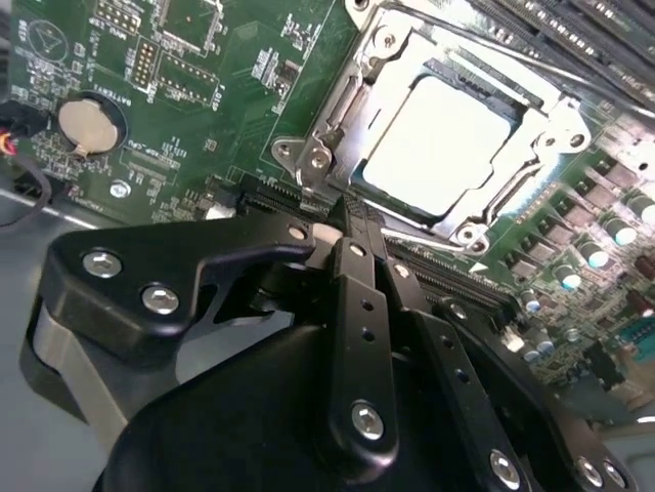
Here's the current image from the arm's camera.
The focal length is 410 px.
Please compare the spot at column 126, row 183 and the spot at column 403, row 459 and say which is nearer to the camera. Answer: It looks like the spot at column 403, row 459 is nearer.
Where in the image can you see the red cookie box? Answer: This photo doesn't show any red cookie box.
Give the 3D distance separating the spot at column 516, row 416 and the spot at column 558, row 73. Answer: About 4.4 in.
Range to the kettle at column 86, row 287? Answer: I don't see a kettle.
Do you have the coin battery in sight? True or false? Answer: true
